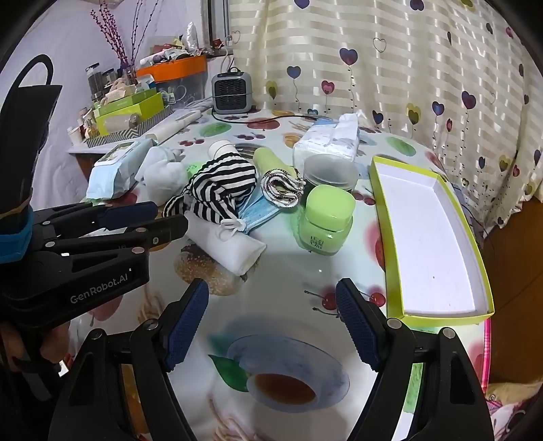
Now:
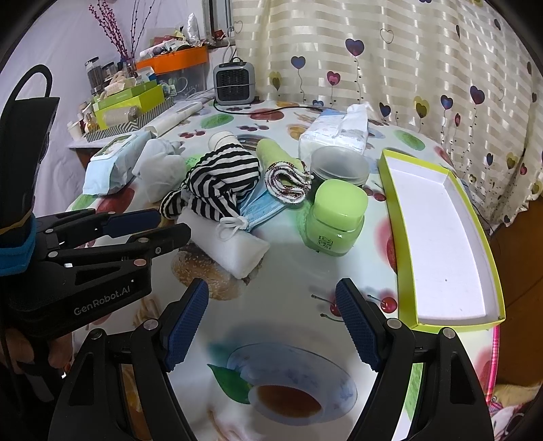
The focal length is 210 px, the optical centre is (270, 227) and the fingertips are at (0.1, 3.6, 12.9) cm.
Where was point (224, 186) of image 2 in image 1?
[224, 191]
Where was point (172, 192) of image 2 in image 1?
[175, 196]
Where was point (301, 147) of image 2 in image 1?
[295, 155]
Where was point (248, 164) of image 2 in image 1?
[245, 171]
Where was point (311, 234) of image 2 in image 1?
[304, 235]
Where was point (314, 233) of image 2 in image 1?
[307, 234]
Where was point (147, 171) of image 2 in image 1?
[150, 177]
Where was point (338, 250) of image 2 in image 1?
[328, 250]
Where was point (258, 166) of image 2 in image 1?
[255, 173]
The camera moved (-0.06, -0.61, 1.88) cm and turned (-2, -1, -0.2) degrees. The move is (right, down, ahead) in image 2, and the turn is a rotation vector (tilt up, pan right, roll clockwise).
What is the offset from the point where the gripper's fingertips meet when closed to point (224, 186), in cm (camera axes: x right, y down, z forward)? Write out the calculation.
Same point in image 1: (224, 191)
Lens distortion: small
Without the rotation = (224, 191) rotated by (2, 1, 0.2) degrees = (228, 183)
Parallax in x = 228 - 224 = 4 px, too small to triangulate
Depth by eye ≈ 18.8 cm
Right of the camera ≈ -4.2 cm
Down from the camera ≈ -3.8 cm
From the fingertips = (right, down, depth) - fingertips = (-4.2, -3.8, 18.8) - (0.1, 3.6, 12.9) = (-4.3, -7.4, 5.9) cm
If I closed now, would that point be between the fingertips? no
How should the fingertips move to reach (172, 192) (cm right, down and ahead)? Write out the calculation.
Same point in image 1: (175, 196)
Lens distortion: small
Without the rotation = (175, 196) rotated by (2, 1, 0.2) degrees = (179, 188)
Parallax in x = 179 - 172 = 7 px, too small to triangulate
Depth by eye ≈ 22.4 cm
Right of the camera ≈ -11.4 cm
Down from the camera ≈ -4.1 cm
From the fingertips = (right, down, depth) - fingertips = (-11.4, -4.1, 22.4) - (0.1, 3.6, 12.9) = (-11.5, -7.7, 9.5) cm
If I closed now, would that point be between the fingertips? no
